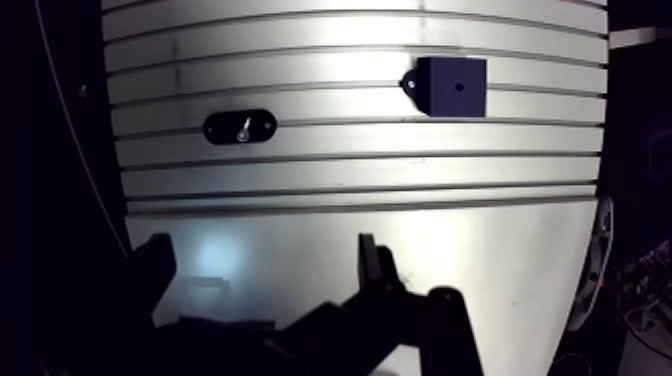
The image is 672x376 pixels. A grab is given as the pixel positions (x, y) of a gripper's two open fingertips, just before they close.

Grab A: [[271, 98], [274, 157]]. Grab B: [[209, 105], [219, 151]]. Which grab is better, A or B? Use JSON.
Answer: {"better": "B", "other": "slips"}

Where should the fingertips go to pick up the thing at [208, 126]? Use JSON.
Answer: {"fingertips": [[249, 156], [251, 97]]}

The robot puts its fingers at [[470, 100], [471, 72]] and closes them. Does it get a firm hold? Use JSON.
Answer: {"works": false, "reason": "too_narrow"}

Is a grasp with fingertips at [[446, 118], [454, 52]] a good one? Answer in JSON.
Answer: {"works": true}

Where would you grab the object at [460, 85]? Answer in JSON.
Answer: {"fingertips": [[443, 51], [443, 119]]}

